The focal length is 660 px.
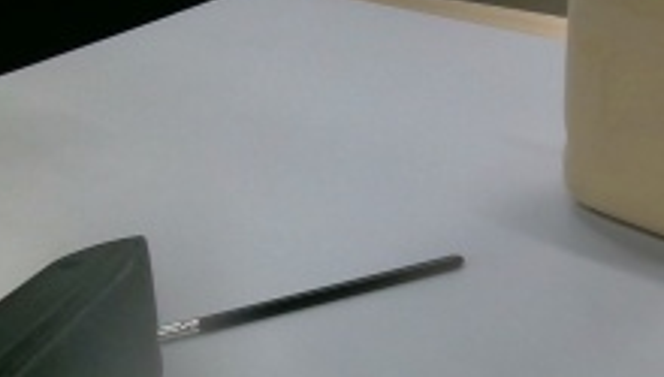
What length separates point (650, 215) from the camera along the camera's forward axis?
0.872 feet

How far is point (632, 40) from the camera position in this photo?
236mm

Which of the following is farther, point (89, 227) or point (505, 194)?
point (89, 227)

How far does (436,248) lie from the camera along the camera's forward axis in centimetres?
29.6

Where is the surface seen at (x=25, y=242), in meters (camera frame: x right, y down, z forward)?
(-0.156, 0.029, 0.358)

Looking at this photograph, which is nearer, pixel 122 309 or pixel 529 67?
pixel 122 309

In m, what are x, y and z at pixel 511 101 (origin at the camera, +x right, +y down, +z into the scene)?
(0.114, -0.055, 0.408)

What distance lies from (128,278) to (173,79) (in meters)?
0.463

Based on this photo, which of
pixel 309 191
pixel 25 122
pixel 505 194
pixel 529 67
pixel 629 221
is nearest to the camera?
pixel 629 221

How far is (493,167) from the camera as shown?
345mm

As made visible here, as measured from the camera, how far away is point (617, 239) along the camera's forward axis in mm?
279

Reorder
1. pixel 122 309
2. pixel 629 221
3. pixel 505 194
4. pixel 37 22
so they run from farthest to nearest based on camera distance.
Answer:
pixel 37 22 > pixel 505 194 > pixel 629 221 > pixel 122 309

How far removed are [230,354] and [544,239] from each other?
0.474 ft

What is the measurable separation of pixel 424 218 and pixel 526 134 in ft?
0.321

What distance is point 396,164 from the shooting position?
366mm

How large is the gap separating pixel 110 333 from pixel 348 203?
263 mm

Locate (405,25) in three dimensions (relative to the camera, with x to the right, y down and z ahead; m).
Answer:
(0.064, -0.136, 0.552)

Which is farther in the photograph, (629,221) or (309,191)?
(309,191)

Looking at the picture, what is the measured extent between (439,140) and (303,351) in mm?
171

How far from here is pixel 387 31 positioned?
1.802 ft

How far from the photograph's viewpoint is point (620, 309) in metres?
0.245

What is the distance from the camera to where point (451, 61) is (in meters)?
0.474

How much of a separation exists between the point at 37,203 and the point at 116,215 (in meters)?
0.058
